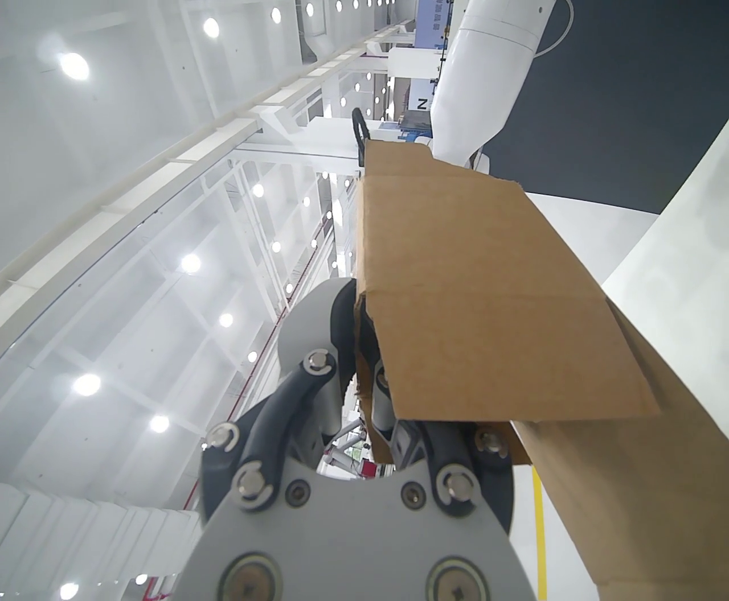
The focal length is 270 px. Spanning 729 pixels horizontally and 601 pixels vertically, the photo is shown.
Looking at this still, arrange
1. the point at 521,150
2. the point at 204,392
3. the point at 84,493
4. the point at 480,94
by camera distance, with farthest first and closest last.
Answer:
the point at 204,392
the point at 84,493
the point at 521,150
the point at 480,94

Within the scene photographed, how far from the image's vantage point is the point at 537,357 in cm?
7.3

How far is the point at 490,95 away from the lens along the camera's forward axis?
0.867 feet

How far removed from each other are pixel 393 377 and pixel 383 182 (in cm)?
10.2

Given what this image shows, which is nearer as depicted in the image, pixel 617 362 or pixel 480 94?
pixel 617 362

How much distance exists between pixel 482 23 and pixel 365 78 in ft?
34.038

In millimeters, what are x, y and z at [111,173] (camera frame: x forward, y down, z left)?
(3327, -1704, 3172)

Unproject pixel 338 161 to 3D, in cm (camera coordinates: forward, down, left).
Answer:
(515.6, -272.5, 32.7)

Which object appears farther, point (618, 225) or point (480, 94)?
point (618, 225)

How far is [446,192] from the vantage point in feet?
0.423

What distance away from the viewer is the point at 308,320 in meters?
0.101

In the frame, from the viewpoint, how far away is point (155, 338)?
444.8 cm

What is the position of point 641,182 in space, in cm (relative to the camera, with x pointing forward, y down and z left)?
(82.1, -40.2, -94.3)

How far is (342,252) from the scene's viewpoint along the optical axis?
8495mm

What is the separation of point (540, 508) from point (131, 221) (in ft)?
15.785

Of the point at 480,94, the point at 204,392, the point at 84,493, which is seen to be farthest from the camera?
the point at 204,392

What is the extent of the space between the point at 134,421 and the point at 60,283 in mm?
2707

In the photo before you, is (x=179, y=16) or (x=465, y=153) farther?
(x=179, y=16)

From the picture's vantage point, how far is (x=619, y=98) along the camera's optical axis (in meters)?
0.681

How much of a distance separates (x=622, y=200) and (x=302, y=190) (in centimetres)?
766.1

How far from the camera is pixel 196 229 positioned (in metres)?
4.793

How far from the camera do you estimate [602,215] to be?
59.38 inches

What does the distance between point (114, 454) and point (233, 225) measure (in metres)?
4.487
